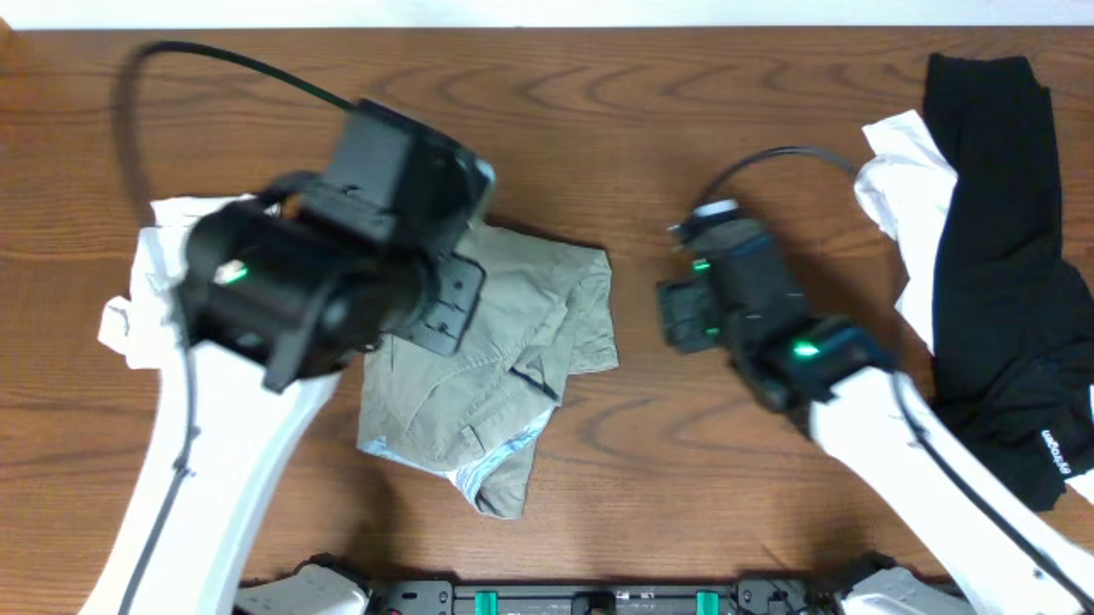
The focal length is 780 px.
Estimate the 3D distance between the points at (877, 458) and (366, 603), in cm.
44.1
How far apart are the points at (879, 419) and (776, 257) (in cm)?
14.0
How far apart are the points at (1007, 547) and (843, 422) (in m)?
0.116
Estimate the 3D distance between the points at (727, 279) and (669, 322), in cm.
14.2
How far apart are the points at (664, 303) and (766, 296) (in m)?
0.155
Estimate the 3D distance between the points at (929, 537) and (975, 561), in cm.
4.1
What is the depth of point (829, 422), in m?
0.525
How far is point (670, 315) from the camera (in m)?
0.737
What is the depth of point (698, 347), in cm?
72.8
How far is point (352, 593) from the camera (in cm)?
66.1
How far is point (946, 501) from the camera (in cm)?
46.5
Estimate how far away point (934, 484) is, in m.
0.473
